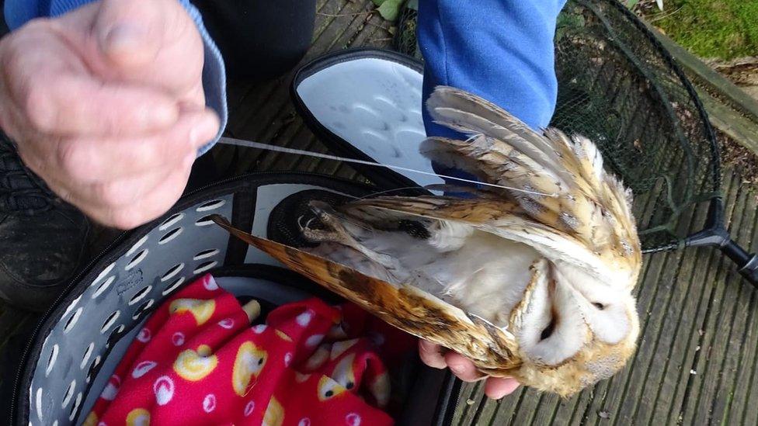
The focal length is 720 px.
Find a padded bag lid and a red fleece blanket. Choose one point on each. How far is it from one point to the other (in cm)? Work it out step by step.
Padded bag lid: pixel (367, 111), depth ≈ 76.2 cm
Red fleece blanket: pixel (252, 365), depth ≈ 63.1 cm
Gap across the image ≈ 26.1 cm
Depth gap = 76.2 − 63.1 = 13.1 cm
Total distance = √(gap across the image² + depth gap²) = √(26.1² + 13.1²) = 29.2 cm
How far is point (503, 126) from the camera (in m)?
0.425
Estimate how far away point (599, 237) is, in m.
0.407
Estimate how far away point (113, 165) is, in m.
0.293
